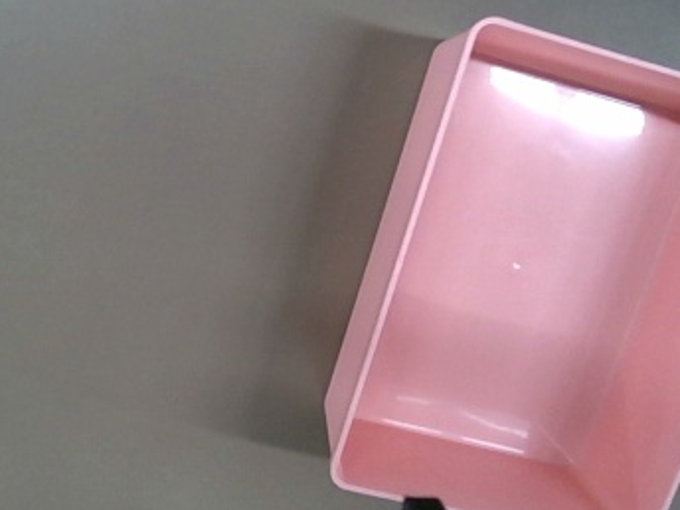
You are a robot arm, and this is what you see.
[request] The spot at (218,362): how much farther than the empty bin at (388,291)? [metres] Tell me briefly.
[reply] 0.093 m.
